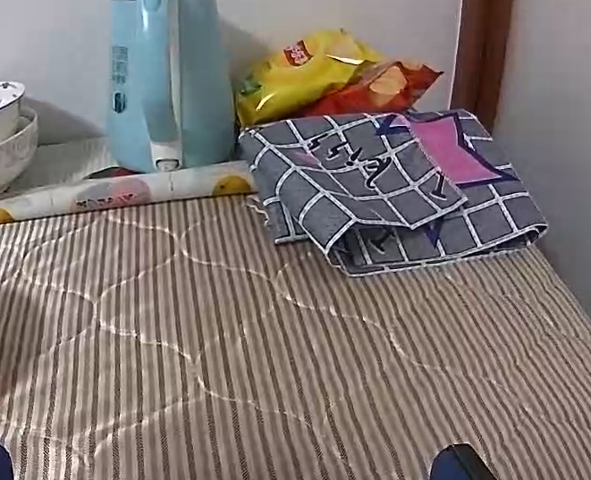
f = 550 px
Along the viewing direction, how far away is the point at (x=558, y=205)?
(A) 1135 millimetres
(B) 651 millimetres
B
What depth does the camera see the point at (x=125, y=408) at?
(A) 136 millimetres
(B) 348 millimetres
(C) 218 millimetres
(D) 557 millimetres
B
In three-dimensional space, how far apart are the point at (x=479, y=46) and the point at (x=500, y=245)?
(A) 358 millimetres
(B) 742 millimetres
A
